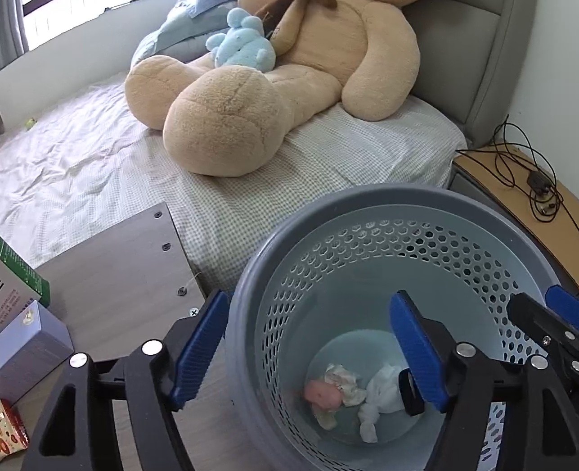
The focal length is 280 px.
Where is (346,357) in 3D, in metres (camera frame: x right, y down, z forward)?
(0.080, 0.180, 0.371)

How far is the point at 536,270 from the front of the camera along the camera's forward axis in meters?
0.17

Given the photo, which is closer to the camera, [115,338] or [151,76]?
[115,338]

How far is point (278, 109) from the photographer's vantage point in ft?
1.18

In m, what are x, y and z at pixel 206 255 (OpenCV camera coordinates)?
(-0.116, 0.029, 0.371)

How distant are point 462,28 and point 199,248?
32.14 inches

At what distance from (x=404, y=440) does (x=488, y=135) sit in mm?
809

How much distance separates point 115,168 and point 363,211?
528 millimetres

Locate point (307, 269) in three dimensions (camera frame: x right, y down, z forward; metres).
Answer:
(0.016, 0.031, 0.247)

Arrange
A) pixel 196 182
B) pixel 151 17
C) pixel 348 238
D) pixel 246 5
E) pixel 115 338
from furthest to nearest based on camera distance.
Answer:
pixel 151 17, pixel 246 5, pixel 196 182, pixel 348 238, pixel 115 338

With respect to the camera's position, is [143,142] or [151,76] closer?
[151,76]

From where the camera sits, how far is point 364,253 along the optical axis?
280mm

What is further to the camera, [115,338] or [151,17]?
[151,17]

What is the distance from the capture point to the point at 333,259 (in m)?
0.27

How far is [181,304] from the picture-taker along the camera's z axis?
0.642ft

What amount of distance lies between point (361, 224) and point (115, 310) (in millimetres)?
232

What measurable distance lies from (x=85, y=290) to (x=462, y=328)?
1.294 ft

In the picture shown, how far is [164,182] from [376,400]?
1.609ft

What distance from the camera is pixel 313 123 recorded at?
0.58 meters

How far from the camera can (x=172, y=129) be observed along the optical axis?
0.35 meters

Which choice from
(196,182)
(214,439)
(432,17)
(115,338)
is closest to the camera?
(214,439)

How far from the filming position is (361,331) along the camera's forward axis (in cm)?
39.1

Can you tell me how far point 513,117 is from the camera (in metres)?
0.61
